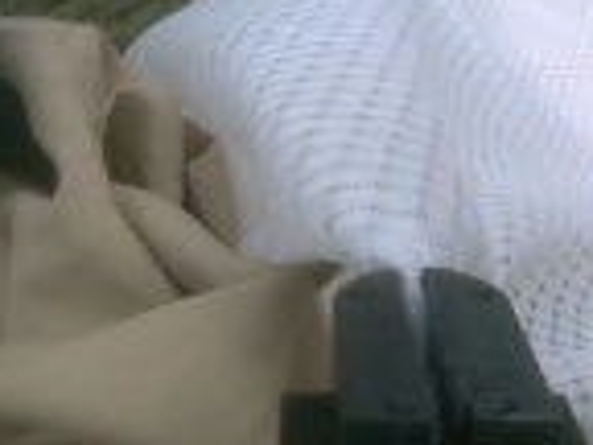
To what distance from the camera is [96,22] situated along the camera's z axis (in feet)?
1.079

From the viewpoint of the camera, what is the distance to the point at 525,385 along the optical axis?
80 mm

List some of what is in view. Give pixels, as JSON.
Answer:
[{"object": "tan garment", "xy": [76, 385]}]

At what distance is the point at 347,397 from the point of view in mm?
80

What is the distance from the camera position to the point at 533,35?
0.409m

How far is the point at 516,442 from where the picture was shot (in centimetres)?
7.5

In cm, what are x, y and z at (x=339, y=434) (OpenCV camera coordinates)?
(0.4, 1.9, 7.8)

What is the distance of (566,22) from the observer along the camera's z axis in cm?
41.6

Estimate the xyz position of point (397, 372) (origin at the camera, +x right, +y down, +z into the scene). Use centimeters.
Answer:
(1.0, 1.4, 8.4)

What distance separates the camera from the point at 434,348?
9.1cm

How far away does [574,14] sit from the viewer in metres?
0.419
